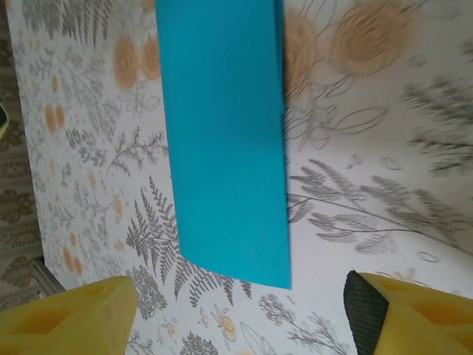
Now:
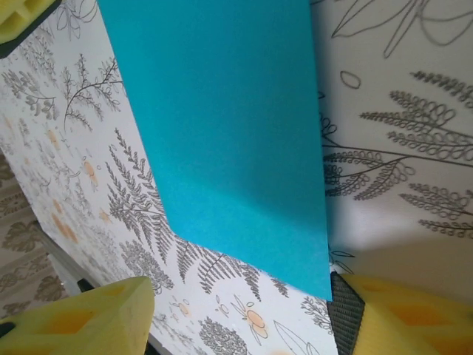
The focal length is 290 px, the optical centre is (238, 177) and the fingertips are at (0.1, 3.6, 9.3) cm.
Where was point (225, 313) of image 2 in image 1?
[205, 324]
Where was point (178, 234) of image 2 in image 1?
[180, 254]
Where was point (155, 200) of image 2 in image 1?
[168, 228]
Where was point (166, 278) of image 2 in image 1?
[161, 298]
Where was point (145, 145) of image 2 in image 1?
[173, 185]
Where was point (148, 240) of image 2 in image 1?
[154, 264]
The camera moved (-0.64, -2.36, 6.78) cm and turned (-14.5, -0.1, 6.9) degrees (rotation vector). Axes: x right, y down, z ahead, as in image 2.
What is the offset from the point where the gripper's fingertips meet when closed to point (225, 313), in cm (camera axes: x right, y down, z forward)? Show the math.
Same point in image 1: (205, 324)
Lens distortion: small
Corrected for the turn = (205, 324) rotated by (14.5, 0.1, -6.9) degrees = (221, 243)
Shift in y = 243 - 313 = -70 px
Pixels from centre = 243 - 177 = 66 px
Depth = (focal length * move down - pixels from centre * move ahead) / shift = (290 * (-2.36) - 66 * 6.78) / (-70) = (-684.4 - 447.48) / (-70) = -1131.88 / (-70) = 16.2 cm
Right of the camera: about -0.8 cm
Down from the camera: about 7.7 cm
From the fingertips = (right, down, depth) - fingertips = (-0.8, 7.7, 16.2) - (0.1, 3.6, 9.3) = (-0.9, 4.1, 6.9) cm
Between the fingers? no
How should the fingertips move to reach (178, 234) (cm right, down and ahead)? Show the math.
Same point in image 1: (180, 254)
Lens distortion: small
Corrected for the turn = (180, 254) rotated by (14.5, 0.1, -6.9) degrees = (188, 185)
Shift in y = 185 - 234 = -49 px
Pixels from centre = 185 - 177 = 8 px
Depth = (focal length * move down - pixels from centre * move ahead) / shift = (290 * (-2.36) - 8 * 6.78) / (-49) = (-684.4 - 54.24) / (-49) = -738.64 / (-49) = 15.1 cm
Right of the camera = (x - centre x) * depth / focal length = (178 - 238) * 15.1 / 290 = -3.1 cm
Down from the camera = (y - centre y) * depth / focal length = (234 - 177) * 15.1 / 290 = 3.0 cm
From the fingertips = (right, down, depth) - fingertips = (-3.1, 3.0, 15.1) - (0.1, 3.6, 9.3) = (-3.2, -0.6, 5.8) cm
Between the fingers? no
